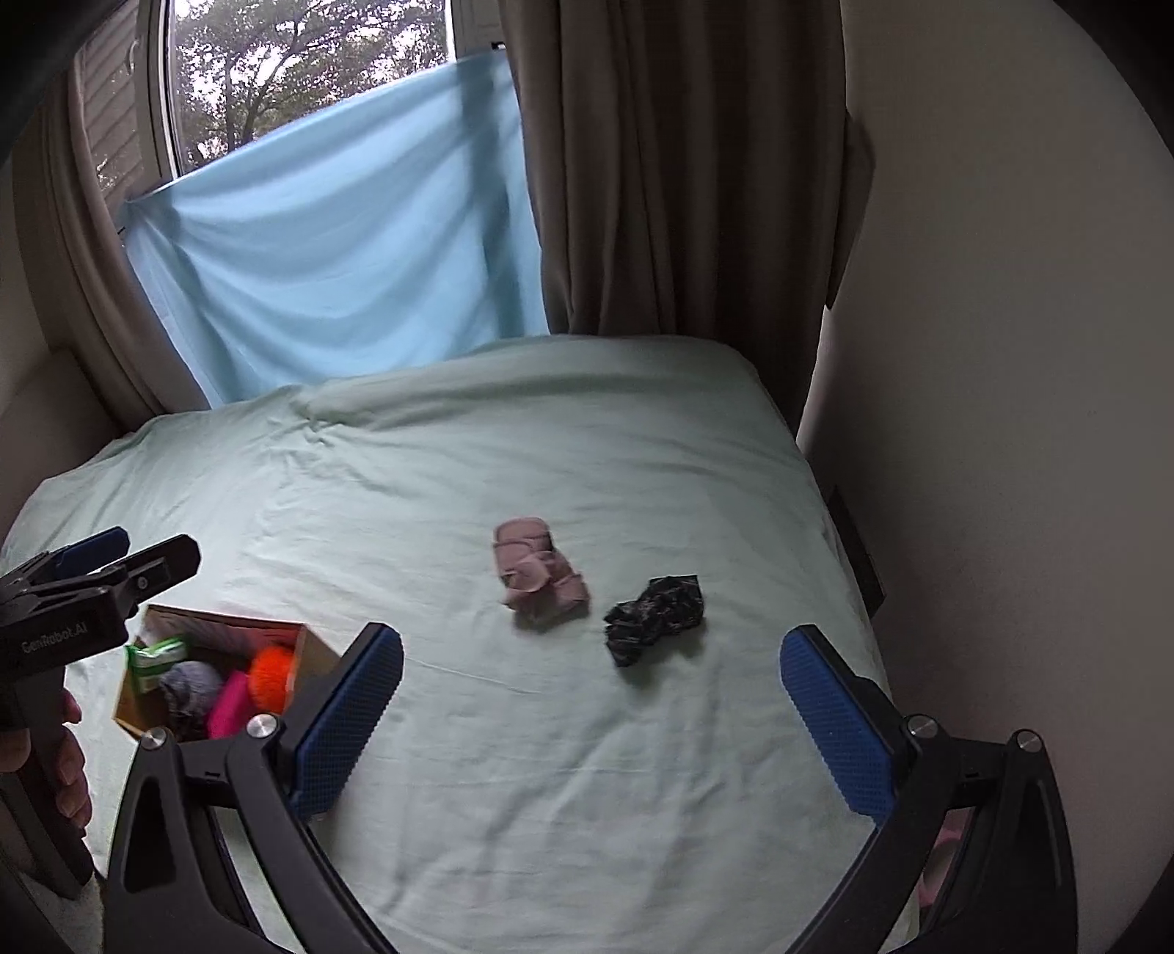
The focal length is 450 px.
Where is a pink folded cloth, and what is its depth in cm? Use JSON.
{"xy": [540, 571], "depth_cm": 41.4}
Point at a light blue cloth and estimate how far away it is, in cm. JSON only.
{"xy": [345, 235], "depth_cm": 74.8}
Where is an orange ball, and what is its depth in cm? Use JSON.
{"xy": [271, 676], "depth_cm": 30.7}
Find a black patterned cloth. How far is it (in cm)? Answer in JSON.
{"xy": [651, 617], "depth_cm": 37.3}
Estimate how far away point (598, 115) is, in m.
0.501
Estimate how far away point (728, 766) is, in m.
0.308
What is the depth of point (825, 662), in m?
0.090
